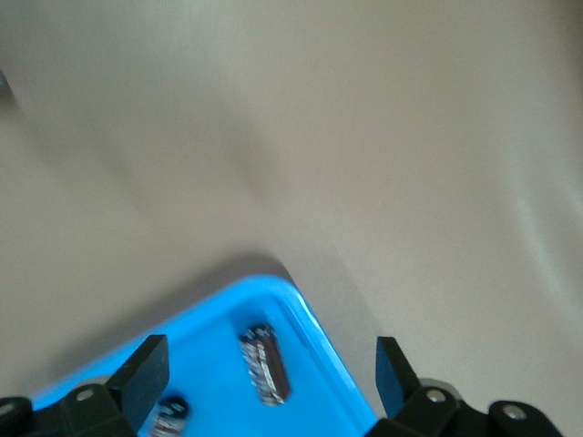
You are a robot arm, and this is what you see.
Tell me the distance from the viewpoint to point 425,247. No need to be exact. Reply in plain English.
Close to 0.31 metres.

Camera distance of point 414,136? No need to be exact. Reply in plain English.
Depth: 0.29 metres.

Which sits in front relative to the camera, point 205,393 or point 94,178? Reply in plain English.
That would be point 94,178.

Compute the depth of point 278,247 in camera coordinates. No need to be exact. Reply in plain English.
Depth: 0.29 metres.

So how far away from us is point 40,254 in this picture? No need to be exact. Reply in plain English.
The camera is 0.27 metres from point 40,254.

